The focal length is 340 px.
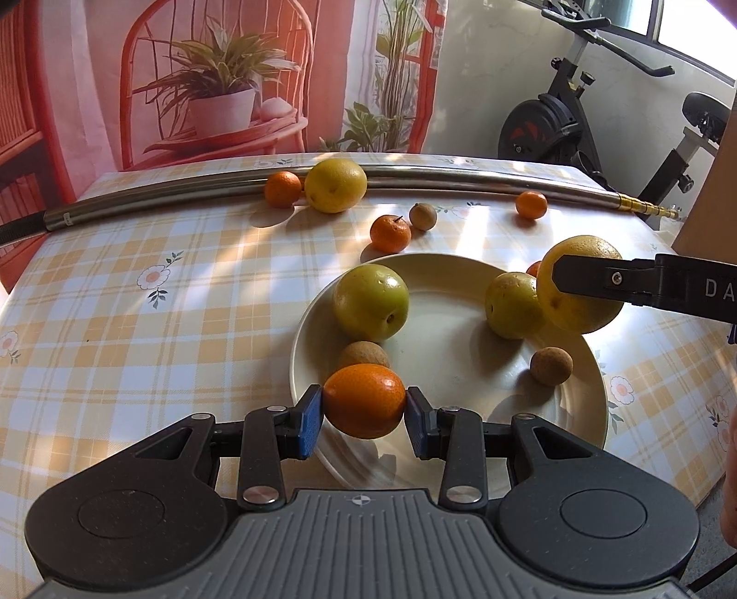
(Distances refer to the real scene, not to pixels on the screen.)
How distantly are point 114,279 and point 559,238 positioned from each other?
0.464m

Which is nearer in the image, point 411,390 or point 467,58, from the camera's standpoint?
point 411,390

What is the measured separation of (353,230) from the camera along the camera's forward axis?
0.315 meters

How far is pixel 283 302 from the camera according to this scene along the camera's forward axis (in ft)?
0.800

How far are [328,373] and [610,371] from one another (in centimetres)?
21.9

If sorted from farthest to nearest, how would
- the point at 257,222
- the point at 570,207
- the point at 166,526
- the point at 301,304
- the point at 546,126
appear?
the point at 546,126, the point at 570,207, the point at 257,222, the point at 301,304, the point at 166,526

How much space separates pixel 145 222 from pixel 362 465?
324 millimetres

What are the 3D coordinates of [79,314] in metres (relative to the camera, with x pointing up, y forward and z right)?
(-0.001, 0.215, -0.233)

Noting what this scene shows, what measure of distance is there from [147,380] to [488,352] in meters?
0.225

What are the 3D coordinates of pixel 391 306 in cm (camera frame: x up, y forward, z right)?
(0.3, 19.9, 1.7)

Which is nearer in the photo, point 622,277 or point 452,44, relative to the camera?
point 622,277

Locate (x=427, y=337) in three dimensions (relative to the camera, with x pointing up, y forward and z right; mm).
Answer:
(-17, 226, 43)

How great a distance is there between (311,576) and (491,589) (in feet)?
0.089

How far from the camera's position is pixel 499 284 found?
0.217 metres

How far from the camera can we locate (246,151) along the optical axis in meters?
0.624

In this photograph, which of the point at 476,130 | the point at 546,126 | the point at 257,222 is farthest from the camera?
the point at 476,130

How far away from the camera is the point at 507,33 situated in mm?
1026

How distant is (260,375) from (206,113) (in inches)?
22.05

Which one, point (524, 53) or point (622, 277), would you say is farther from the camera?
point (524, 53)

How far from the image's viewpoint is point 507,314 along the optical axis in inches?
8.21

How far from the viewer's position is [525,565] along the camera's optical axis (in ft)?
0.131

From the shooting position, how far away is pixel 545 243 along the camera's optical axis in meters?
0.338

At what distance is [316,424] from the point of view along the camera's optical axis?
4.74 inches
